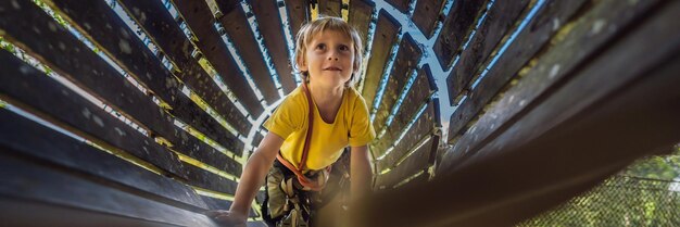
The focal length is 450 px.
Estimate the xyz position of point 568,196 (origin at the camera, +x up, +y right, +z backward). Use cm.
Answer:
(-7, 19, -36)

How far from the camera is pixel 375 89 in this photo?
256cm

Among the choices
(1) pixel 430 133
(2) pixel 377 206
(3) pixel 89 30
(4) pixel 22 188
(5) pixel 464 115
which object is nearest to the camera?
(2) pixel 377 206

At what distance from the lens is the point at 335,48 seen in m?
1.61

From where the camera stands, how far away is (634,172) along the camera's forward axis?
94 cm

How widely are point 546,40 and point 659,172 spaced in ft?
1.99

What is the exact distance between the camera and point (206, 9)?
72.6 inches

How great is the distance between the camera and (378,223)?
0.37m

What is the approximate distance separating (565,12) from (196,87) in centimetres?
167

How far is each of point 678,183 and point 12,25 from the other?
1.63 meters

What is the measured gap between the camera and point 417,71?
1.87 metres

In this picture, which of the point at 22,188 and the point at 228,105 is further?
the point at 228,105

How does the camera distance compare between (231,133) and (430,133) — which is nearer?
(430,133)

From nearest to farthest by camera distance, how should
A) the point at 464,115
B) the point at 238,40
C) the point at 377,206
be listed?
the point at 377,206
the point at 464,115
the point at 238,40

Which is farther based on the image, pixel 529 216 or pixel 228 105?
pixel 228 105

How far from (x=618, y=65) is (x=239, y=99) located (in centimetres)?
235

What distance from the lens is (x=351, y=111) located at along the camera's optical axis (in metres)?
1.73

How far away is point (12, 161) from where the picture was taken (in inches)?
23.2

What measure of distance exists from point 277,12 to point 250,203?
1.36m

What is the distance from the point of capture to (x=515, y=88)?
2.15 ft

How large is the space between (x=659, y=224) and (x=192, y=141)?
1.68 m

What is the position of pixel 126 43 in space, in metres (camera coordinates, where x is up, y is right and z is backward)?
(0.21, -0.63, -1.33)

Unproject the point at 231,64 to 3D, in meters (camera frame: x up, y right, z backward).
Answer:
(0.25, -0.55, -2.29)
